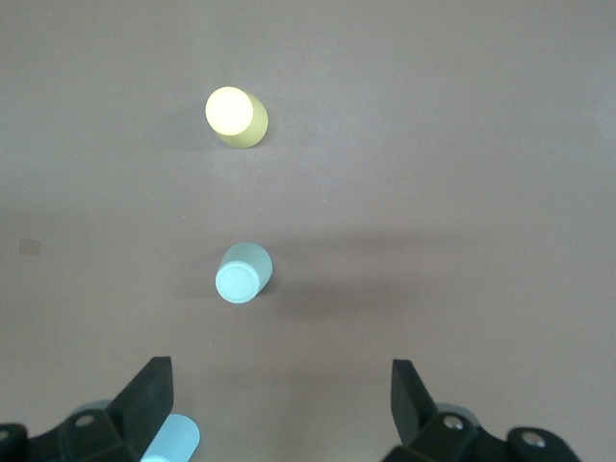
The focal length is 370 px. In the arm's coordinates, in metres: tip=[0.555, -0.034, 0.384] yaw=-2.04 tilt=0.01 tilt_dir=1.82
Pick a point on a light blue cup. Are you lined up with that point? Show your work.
Light blue cup: pixel (244, 271)
Going straight down, the gripper lands at: (302, 240)
Offset right in the picture ≈ -0.072 m
Offset up in the picture ≈ -0.028 m
Picture right, in the arm's axes = (cos(yaw), sin(yaw)) = (cos(-2.04), sin(-2.04)) = (-0.452, -0.892)
Picture up, in the arm's axes = (-sin(yaw), cos(yaw)) = (0.892, -0.452)
Move = offset right × picture right + offset up × picture up = -0.072 × (-0.452, -0.892) + (-0.028) × (0.892, -0.452) = (0.008, 0.077) m
Goal = tip + move = (0.555, -0.034) + (0.008, 0.077) = (0.563, 0.043) m
Distance to move = √(0.008² + 0.077²) = 0.077 m
Lined up (within 0.02 m)? 0.077 ≥ 0.02, so no
